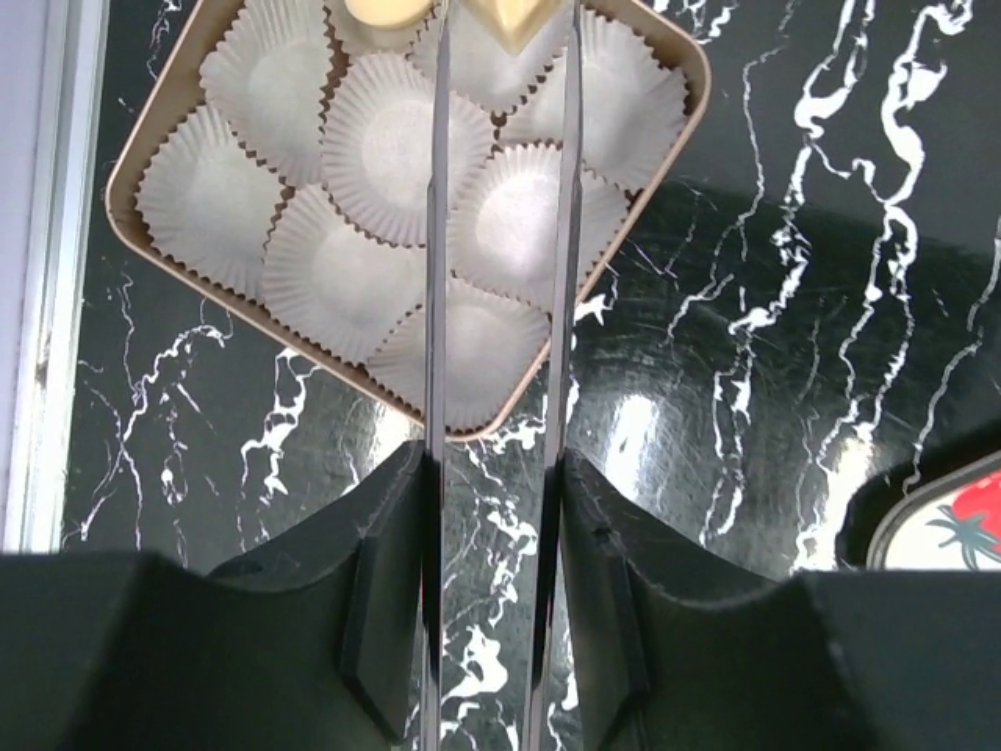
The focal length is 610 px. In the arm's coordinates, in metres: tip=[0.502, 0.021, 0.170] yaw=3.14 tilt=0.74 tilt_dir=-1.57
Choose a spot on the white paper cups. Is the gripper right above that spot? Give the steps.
White paper cups: pixel (391, 149)
Where the gripper would land: (499, 389)
Gap right in the picture ≈ -0.047 m
Gap up in the picture ≈ 0.103 m
Picture right, in the arm's axes = (cos(yaw), sin(yaw)) = (cos(3.14), sin(3.14)) = (-1.000, 0.002)
Picture up, in the arm's axes = (-sin(yaw), cos(yaw)) = (-0.002, -1.000)
Move = gap right × picture right + gap up × picture up = -0.047 × (-1.000, 0.002) + 0.103 × (-0.002, -1.000) = (0.047, -0.103) m
New position = tip + move = (0.502, 0.021) + (0.047, -0.103) = (0.549, -0.082) m
Distance to move = √(0.047² + (-0.103)²) = 0.113 m
Lined up (within 0.02 m)? 0.113 ≥ 0.02, so no
